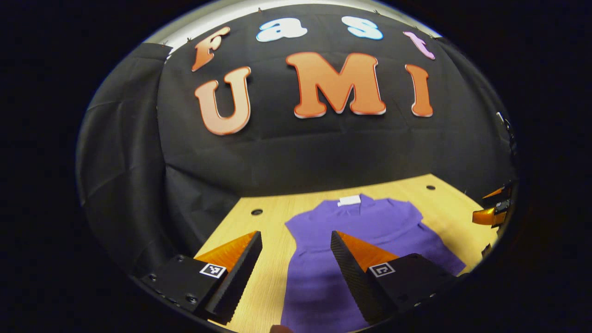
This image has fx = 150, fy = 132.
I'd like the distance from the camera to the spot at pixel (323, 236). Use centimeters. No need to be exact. 44 cm, roughly.
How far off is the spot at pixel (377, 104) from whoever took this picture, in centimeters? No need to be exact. 47 cm.
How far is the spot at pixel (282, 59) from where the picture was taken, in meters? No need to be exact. Roughly 0.44 m.
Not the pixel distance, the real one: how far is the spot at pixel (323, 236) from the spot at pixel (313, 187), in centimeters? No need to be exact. I get 32 cm.
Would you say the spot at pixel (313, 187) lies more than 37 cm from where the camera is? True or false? True
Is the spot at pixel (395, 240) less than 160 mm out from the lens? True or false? False
